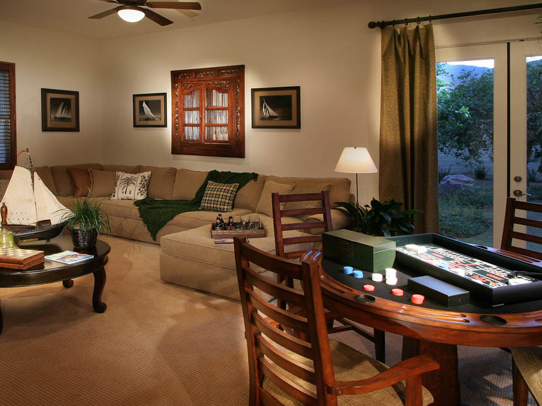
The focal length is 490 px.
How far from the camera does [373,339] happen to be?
8.97 ft

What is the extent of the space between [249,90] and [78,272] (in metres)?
3.34

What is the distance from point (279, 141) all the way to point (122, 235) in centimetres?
224

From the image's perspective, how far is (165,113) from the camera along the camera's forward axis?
264 inches

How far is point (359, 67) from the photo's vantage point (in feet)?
16.3

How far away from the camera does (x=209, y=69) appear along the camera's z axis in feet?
20.3

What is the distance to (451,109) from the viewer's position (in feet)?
14.7

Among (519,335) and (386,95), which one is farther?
(386,95)

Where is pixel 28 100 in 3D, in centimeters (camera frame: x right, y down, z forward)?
(-316, -133, 650)

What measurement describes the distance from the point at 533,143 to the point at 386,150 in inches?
50.2

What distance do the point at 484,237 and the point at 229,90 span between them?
3416 mm

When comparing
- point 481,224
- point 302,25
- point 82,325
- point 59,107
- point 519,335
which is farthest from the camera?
point 59,107

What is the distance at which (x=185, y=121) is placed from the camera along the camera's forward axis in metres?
6.52

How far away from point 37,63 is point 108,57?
40.5 inches

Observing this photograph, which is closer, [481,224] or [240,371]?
[240,371]

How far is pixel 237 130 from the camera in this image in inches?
238

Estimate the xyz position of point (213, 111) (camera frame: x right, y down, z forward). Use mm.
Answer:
(-730, -1168, 6234)

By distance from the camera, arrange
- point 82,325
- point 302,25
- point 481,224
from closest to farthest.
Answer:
point 82,325
point 481,224
point 302,25

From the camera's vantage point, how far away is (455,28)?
439 cm

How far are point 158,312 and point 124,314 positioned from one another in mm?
233

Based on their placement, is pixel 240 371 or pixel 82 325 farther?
pixel 82 325

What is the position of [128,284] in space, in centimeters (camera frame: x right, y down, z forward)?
(-123, 71, 425)

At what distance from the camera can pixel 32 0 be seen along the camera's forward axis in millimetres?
5188
